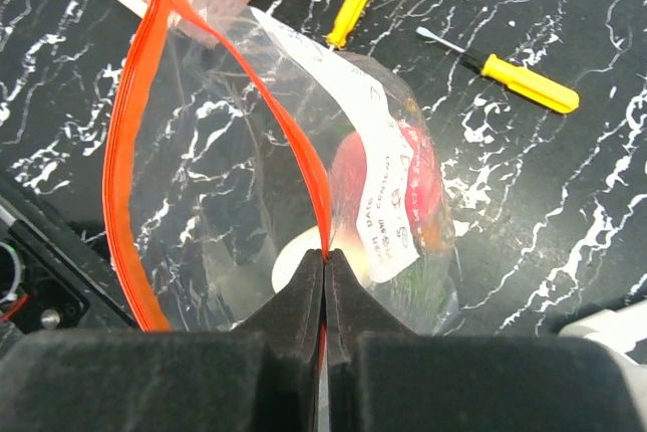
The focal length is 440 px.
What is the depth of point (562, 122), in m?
0.369
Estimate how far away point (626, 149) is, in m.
0.360
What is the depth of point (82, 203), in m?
0.447
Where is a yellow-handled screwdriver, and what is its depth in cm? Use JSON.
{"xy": [522, 80], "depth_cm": 36.1}
